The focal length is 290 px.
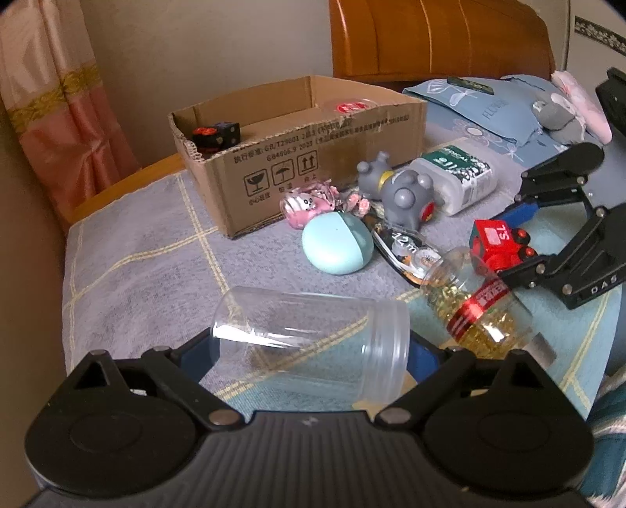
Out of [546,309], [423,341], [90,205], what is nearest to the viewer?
[423,341]

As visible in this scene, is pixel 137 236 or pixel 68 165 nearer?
pixel 137 236

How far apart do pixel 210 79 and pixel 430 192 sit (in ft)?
2.745

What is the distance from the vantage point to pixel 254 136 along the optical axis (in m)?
0.386

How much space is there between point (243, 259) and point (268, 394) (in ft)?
0.370

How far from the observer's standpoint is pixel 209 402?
6.3 centimetres

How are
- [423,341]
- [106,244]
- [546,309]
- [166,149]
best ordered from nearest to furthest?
[423,341], [546,309], [106,244], [166,149]

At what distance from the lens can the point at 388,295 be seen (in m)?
0.196

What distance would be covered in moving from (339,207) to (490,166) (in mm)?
163

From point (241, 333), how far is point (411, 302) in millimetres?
119

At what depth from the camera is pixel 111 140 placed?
1.777 feet

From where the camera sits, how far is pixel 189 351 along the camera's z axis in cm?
10.6

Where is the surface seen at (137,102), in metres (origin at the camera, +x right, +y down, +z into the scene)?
(-0.524, -0.484, 0.672)

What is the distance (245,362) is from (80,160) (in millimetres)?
631

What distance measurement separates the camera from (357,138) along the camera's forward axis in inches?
9.89

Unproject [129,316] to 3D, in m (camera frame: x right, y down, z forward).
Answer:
(-0.139, 0.042, 0.191)

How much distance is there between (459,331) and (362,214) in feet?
0.448

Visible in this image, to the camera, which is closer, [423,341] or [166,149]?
[423,341]

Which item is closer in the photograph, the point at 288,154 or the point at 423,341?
the point at 423,341

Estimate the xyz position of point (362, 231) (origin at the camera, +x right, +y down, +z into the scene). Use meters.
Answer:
(0.040, -0.023, 0.219)

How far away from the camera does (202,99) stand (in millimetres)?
775

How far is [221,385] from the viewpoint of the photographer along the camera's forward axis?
158 millimetres

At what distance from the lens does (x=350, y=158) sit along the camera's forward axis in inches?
10.32
